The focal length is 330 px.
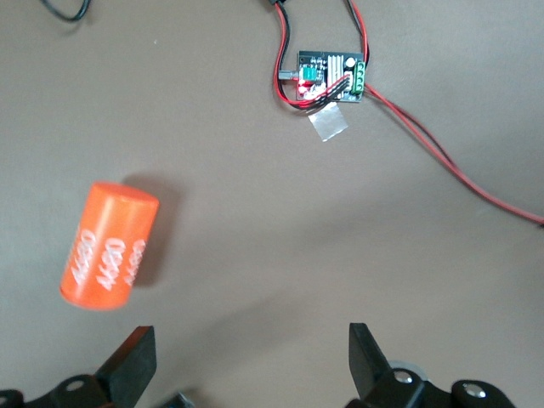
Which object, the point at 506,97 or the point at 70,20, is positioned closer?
the point at 70,20

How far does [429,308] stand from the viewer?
10.97 inches

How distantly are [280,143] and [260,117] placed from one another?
2.5cm

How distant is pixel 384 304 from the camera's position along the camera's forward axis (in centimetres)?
27.6

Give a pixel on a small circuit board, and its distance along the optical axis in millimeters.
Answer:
(331, 76), 242 millimeters

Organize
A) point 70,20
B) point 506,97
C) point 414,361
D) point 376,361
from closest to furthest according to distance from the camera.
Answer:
point 376,361
point 70,20
point 506,97
point 414,361

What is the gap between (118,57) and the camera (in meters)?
0.244

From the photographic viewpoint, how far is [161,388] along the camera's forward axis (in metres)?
0.275

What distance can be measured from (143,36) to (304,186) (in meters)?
0.165

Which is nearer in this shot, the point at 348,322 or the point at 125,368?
the point at 125,368

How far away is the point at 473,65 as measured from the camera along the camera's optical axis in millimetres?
257

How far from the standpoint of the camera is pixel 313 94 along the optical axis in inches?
9.71

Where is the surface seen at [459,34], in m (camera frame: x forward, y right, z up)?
(0.254, 0.144, 0.135)

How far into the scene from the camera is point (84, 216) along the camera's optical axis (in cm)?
21.9

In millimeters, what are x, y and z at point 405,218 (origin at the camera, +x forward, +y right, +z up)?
(269, 107, -9)

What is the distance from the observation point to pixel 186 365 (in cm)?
27.4

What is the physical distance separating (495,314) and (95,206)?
33.0 cm

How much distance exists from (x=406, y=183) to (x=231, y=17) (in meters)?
0.186
